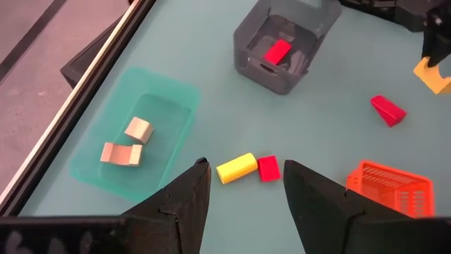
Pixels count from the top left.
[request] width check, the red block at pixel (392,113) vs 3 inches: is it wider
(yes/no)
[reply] No.
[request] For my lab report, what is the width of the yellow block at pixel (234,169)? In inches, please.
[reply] ~1 inch.
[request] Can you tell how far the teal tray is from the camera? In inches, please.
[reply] ~16 inches.
